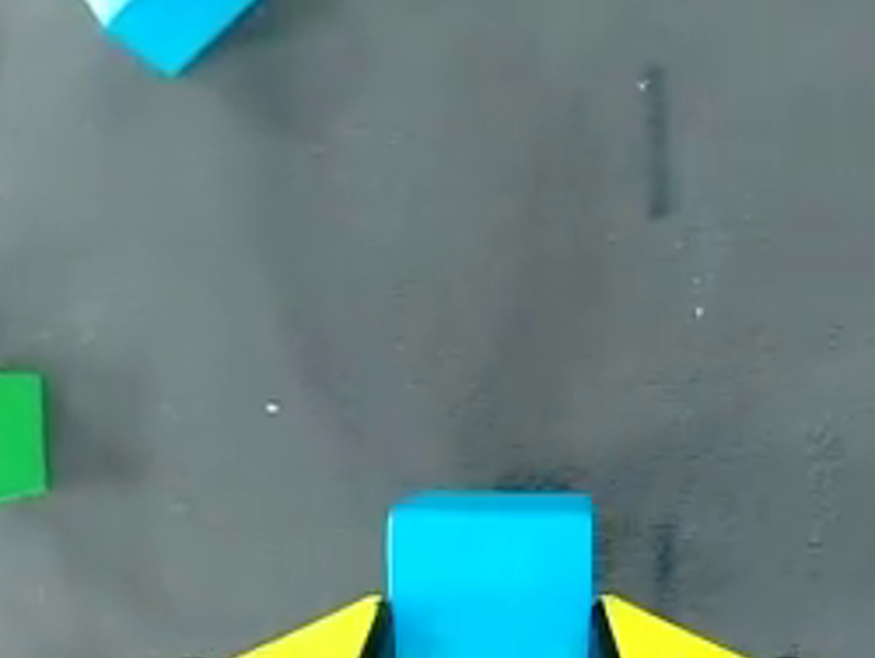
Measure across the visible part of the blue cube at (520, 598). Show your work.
Actual size ≈ 3.0 cm
Endpoints: (386, 598), (593, 598)
Size in the image = 593 - 386 = 207 px
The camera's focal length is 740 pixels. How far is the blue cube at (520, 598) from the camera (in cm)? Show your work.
Depth = focal length * actual size / size in the image = 740 * 3.0 / 207 = 10.7 cm
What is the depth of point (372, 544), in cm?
14.3
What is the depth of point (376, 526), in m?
0.143
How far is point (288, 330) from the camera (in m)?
0.147
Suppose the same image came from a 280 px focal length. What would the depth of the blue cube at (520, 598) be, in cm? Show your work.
Depth = focal length * actual size / size in the image = 280 * 3.0 / 207 = 4.1 cm
